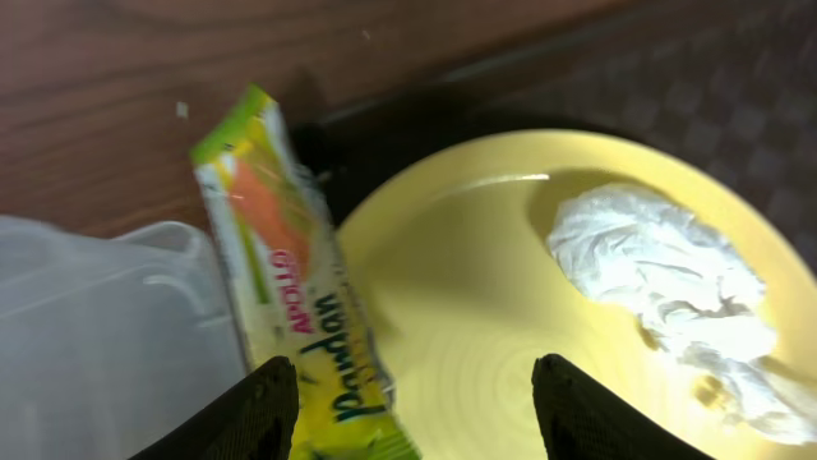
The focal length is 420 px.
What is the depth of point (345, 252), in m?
0.155
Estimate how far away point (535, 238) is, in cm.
16.2
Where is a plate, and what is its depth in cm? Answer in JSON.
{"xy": [478, 307], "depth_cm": 16.4}
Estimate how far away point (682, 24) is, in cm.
17.0
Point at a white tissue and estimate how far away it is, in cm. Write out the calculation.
Pixel: (642, 257)
Edge pixels: (664, 350), (742, 261)
Apparent span = √((742 − 664)² + (350 − 261)²) = 118 px
Physical span ≈ 4.0 cm
Distance = focal length × physical span ÷ apparent span = 420 × 4.0 ÷ 118 = 14.2 cm
